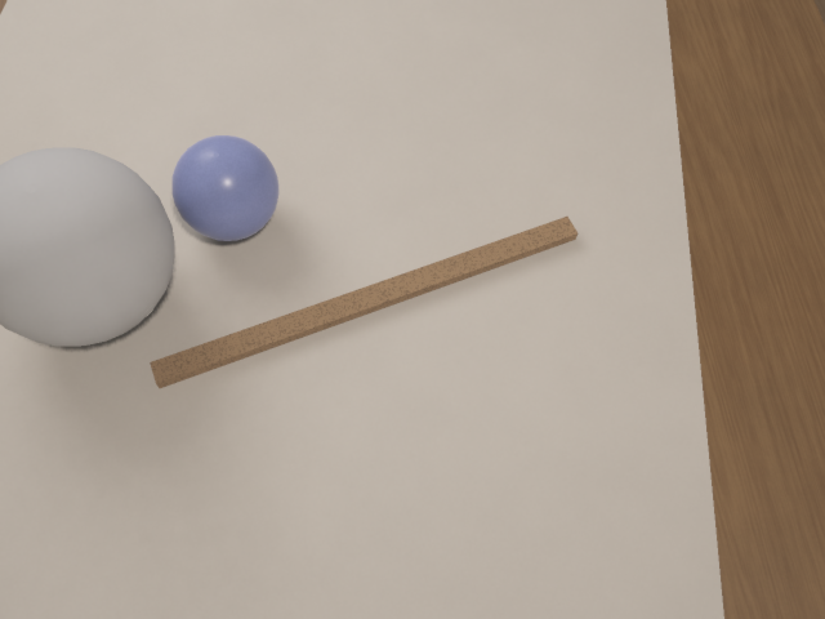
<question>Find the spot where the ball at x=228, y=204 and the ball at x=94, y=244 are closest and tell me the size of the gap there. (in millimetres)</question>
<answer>7</answer>
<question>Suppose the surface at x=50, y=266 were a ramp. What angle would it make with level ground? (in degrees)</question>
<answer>43</answer>
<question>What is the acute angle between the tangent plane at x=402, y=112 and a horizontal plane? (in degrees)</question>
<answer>0</answer>
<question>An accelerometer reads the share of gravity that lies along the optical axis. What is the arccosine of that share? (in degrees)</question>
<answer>28</answer>
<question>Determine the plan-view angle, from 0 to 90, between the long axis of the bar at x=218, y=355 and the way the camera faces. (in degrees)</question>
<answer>63</answer>
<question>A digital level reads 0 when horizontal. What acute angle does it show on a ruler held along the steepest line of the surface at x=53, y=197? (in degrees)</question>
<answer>10</answer>
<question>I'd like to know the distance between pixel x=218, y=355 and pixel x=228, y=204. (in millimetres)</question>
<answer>54</answer>
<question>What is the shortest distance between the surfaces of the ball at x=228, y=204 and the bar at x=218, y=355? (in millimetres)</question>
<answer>34</answer>
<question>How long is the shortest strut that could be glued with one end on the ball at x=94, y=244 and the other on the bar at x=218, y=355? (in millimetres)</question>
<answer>14</answer>
